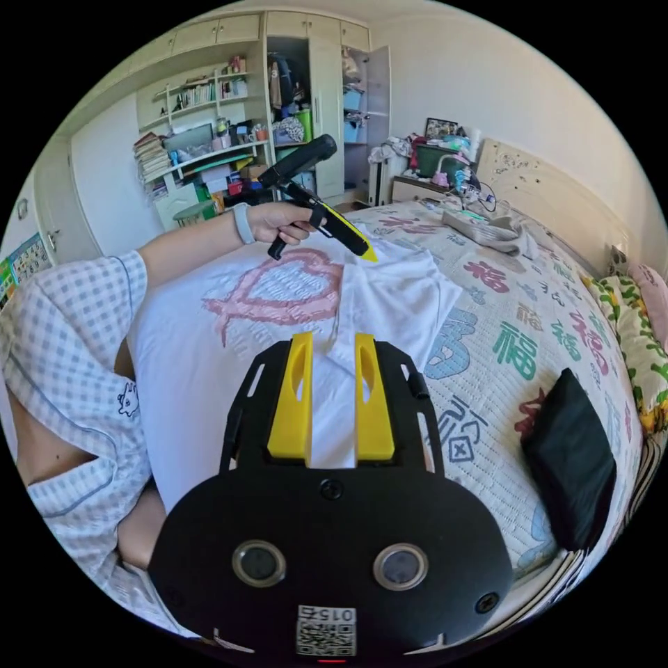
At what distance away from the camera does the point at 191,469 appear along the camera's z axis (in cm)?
14.1

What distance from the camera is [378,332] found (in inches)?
9.53

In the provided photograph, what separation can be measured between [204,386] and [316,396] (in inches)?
5.47

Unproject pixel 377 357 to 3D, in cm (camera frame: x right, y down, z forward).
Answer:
(2.1, 1.0, 9.5)

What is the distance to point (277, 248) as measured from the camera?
0.283 metres

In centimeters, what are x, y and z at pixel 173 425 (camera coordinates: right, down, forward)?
(-18.9, 10.3, 16.9)

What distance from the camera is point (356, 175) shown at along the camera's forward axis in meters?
1.925

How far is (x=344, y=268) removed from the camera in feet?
1.083

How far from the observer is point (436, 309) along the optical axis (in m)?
0.268

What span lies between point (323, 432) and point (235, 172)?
7.290ft

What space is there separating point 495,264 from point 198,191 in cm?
208.2

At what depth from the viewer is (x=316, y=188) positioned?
1651 mm

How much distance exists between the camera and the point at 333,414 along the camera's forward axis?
0.184 m

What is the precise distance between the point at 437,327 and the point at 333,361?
150 mm

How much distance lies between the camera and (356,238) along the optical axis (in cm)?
27.1

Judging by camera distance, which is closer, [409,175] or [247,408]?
[247,408]

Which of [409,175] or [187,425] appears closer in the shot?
[187,425]

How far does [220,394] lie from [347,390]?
0.473ft

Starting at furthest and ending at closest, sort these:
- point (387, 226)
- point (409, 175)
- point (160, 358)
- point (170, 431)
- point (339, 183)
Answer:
point (339, 183), point (409, 175), point (387, 226), point (160, 358), point (170, 431)

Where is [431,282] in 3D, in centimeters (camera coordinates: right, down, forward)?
(16.9, -9.6, 31.3)

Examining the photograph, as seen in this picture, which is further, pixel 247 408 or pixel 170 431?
pixel 170 431

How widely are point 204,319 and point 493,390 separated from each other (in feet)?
1.375

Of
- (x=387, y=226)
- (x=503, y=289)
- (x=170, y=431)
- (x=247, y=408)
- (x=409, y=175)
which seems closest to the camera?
(x=247, y=408)
